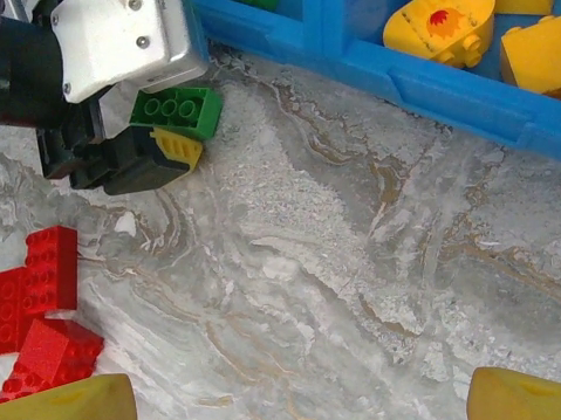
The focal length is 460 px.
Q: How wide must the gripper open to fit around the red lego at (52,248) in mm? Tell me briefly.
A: The span of the red lego at (52,248) from edge to edge is 37mm.
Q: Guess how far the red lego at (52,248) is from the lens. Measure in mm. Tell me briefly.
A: The z-distance from the camera to the red lego at (52,248) is 345mm.
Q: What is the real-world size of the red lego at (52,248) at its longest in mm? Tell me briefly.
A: The object referred to as the red lego at (52,248) is roughly 62mm long.
